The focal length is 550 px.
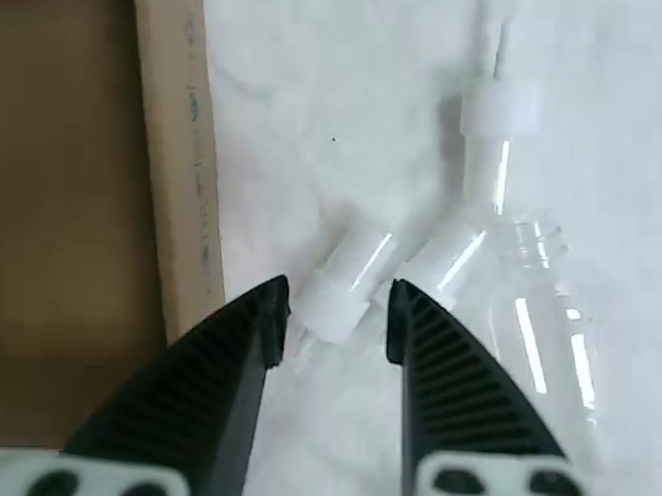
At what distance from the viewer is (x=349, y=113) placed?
0.19m

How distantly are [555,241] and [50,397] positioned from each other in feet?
0.59

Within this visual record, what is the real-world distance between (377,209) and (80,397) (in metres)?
0.12

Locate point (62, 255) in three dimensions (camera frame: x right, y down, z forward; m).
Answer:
(-0.099, 0.003, 0.205)

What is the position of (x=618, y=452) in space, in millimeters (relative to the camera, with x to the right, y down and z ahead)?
(104, 74, 202)

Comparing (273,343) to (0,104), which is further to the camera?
(0,104)

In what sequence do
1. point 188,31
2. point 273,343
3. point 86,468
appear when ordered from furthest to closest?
point 188,31, point 273,343, point 86,468

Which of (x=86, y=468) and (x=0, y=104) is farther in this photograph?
(x=0, y=104)

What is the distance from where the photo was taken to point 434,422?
92 mm

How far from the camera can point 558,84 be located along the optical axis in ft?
0.62

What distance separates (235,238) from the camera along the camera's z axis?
0.664ft

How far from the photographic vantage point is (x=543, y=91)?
188 millimetres

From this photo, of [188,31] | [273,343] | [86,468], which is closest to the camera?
[86,468]

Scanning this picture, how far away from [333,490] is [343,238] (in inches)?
3.80

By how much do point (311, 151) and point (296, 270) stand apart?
4.3 centimetres

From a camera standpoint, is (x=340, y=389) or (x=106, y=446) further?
(x=340, y=389)

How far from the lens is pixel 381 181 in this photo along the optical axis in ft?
0.64

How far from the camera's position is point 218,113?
0.20 m

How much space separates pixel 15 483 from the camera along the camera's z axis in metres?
0.07

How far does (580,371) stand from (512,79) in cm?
10.5

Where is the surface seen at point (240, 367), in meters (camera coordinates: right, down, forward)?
(-0.017, 0.023, 0.104)

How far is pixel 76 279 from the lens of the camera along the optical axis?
20.5cm

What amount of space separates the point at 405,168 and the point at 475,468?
0.426ft
